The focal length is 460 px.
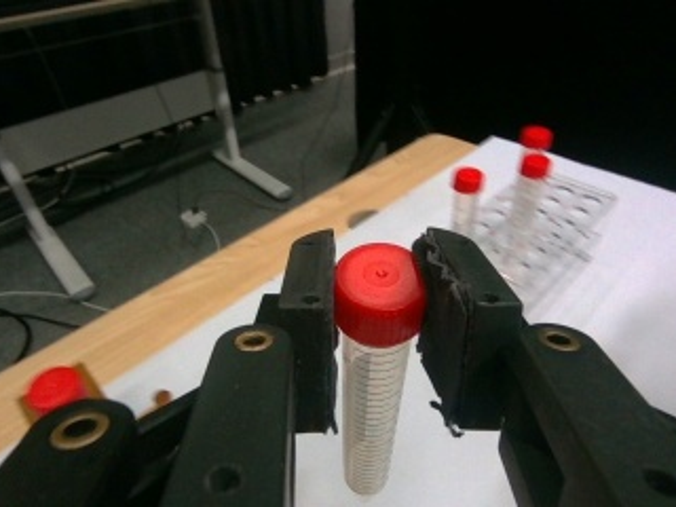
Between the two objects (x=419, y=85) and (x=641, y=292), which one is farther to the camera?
(x=419, y=85)

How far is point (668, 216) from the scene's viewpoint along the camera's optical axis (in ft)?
1.579

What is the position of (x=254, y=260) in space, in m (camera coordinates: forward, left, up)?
(0.486, 0.088, -0.008)

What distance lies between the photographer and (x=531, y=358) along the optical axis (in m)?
0.066

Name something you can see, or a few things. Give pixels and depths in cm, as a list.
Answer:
- red-capped tube [374,358]: 9.4 cm

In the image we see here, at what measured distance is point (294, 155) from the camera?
6.443 feet

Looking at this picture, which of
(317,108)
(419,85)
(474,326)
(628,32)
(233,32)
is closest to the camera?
(474,326)

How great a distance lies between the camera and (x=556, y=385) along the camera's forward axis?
0.060 meters

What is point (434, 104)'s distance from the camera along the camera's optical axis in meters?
1.526

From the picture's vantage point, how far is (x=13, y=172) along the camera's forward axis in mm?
1356

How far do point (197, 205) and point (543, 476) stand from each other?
5.655ft

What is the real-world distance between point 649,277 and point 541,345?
426 millimetres

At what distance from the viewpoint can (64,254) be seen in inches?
56.40

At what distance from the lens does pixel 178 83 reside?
1639 mm

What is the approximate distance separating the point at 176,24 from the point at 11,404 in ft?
6.094

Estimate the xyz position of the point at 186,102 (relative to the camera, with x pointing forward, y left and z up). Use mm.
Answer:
(1700, 562, 562)

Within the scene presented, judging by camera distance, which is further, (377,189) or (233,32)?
(233,32)

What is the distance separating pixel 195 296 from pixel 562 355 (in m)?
0.418
